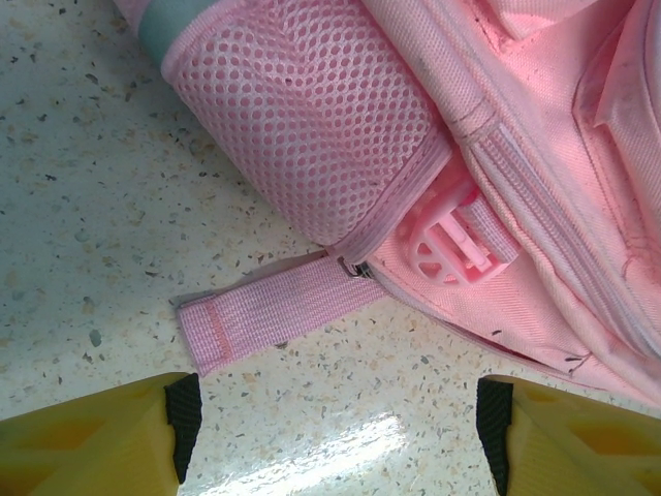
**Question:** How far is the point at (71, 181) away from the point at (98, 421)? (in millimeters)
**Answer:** 90

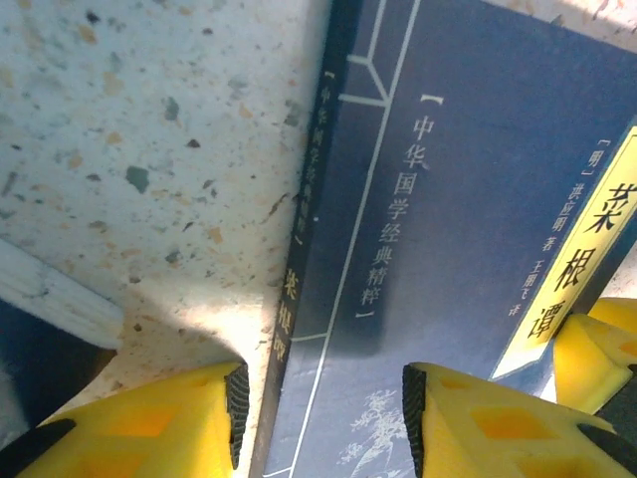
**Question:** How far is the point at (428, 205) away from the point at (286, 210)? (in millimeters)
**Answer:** 29

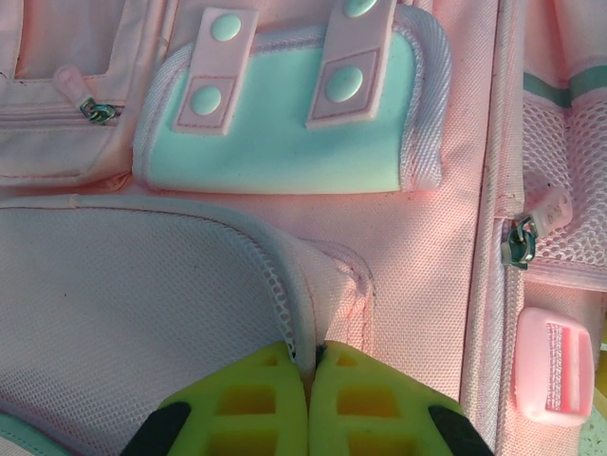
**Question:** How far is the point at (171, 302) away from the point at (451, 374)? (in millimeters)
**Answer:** 82

